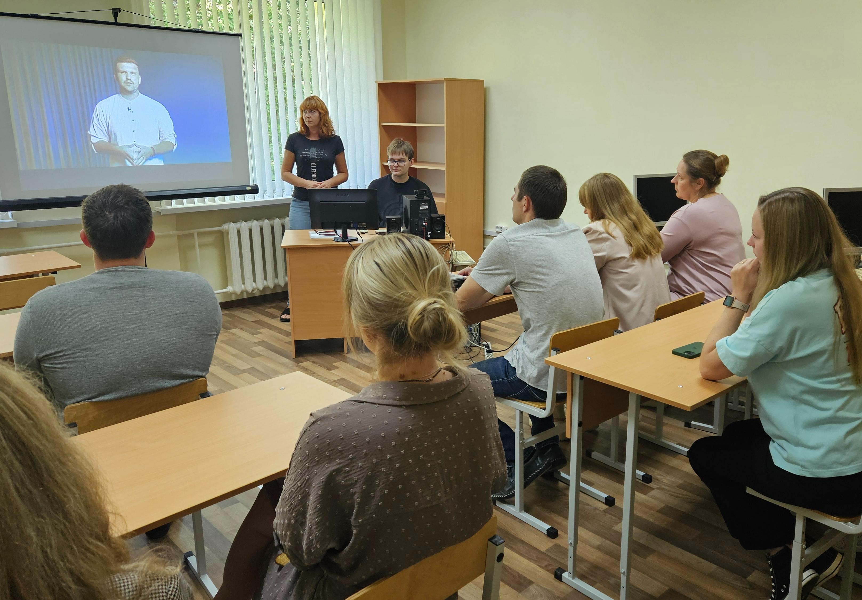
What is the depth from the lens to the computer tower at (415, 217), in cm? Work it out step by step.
Edges: (422, 189), (419, 236)
True size parallel to the image plane ≈ 30.1 cm
Size in pixels = sqrt((422 - 419)^2 + (236 - 189)^2) = 47 px
Focal length ≈ 640 px
Depth = focal length * true size / size in pixels = 640 * 30.1 / 47 = 409.9 cm
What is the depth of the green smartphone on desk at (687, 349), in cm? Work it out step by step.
Edges: (672, 353), (703, 343)
True size parallel to the image plane ≈ 11.2 cm
Size in pixels = sqrt((703 - 672)^2 + (353 - 343)^2) = 33 px
Depth = focal length * true size / size in pixels = 640 * 11.2 / 33 = 217.2 cm
